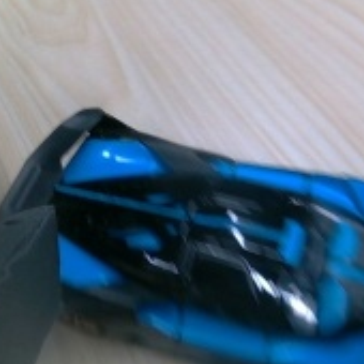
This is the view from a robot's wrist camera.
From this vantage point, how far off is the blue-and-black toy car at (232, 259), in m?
The depth is 0.124 m.
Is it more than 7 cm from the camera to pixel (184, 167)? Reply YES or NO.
YES.
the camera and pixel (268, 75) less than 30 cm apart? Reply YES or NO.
YES.
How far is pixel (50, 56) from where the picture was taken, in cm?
Its depth is about 22.8 cm.
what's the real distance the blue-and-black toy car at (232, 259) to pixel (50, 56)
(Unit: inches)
I get 6.0 in.
